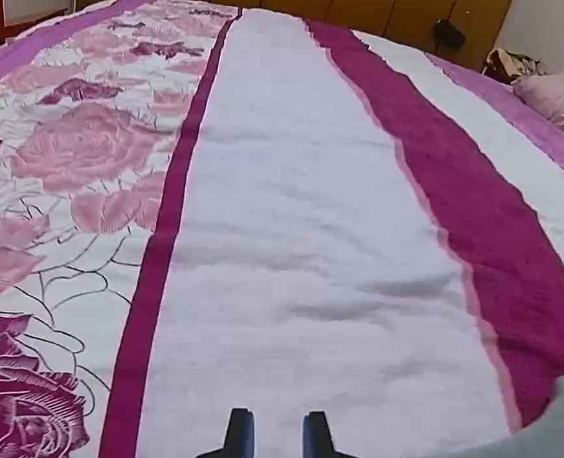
The range offset of the spot at pixel (107,195) beyond the spot at pixel (311,446) is 16.0 centimetres.
The range offset of the spot at pixel (344,324) beyond the spot at pixel (147,378) is 5.2 centimetres.
The range offset of the spot at pixel (542,399) beyond the spot at pixel (68,350) is 4.2 centimetres.
The photo places the spot at pixel (26,94) at a depth of 36.2 centimetres.
The spot at pixel (107,195) and the spot at pixel (26,94) are 24.0 centimetres apart.
